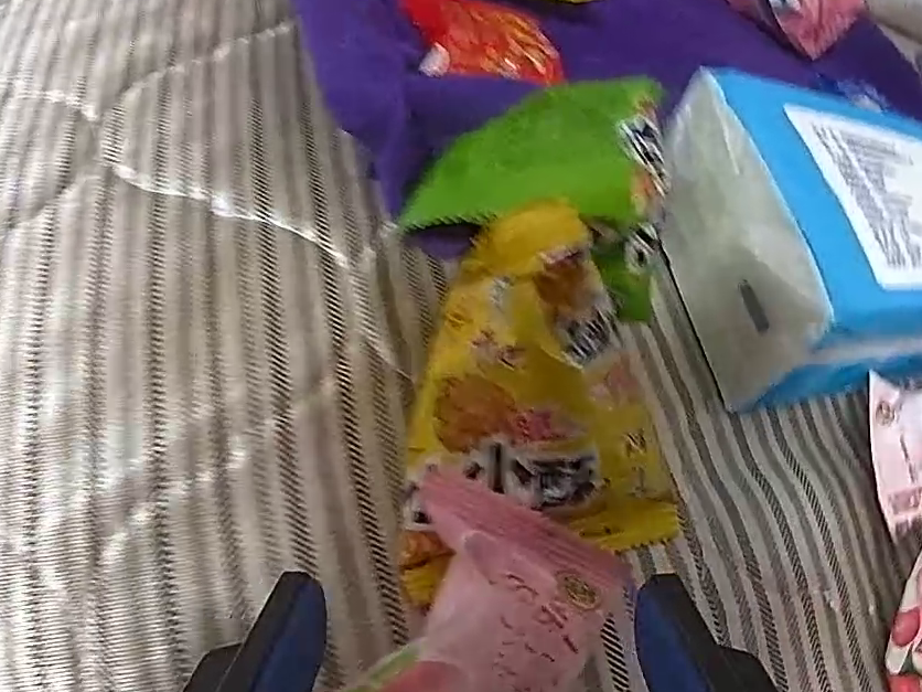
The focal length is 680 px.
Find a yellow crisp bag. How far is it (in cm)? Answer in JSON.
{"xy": [524, 400], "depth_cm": 13.3}
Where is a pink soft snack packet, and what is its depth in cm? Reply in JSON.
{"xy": [481, 677], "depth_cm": 11.8}
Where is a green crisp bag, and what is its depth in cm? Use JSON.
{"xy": [535, 156], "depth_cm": 14.6}
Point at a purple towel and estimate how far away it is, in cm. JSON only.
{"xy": [361, 13], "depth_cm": 17.3}
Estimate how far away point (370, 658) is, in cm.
13.7
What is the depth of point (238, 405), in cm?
15.6
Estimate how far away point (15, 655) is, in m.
0.116
